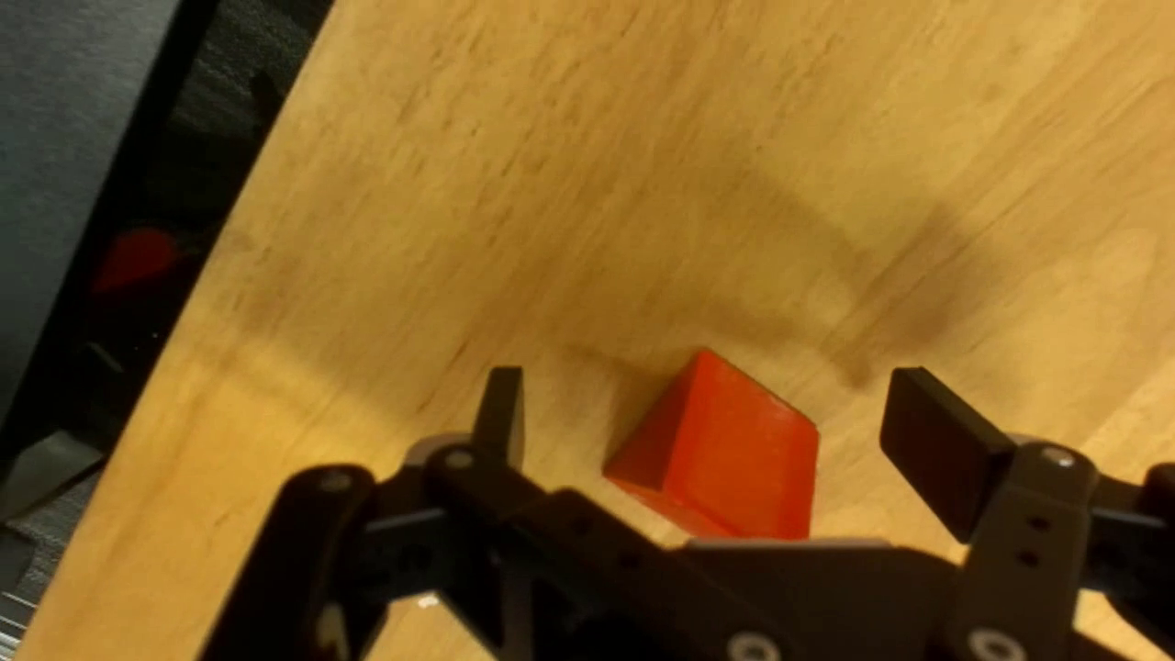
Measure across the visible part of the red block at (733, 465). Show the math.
Physical size ~ 4.6 cm
Edges: (652, 409), (810, 519)
Apparent size = sqrt((810 - 652)**2 + (519 - 409)**2) = 193 px
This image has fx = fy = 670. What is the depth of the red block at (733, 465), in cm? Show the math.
Distance from the camera = focal length * physical size / apparent size = 670 * 4.6 / 193 = 16.0 cm
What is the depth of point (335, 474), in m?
0.105
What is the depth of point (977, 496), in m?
0.127
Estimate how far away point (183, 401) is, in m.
0.183
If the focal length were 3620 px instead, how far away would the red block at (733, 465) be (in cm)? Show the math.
Distance from the camera = focal length * physical size / apparent size = 3620 * 4.6 / 193 = 86.3 cm
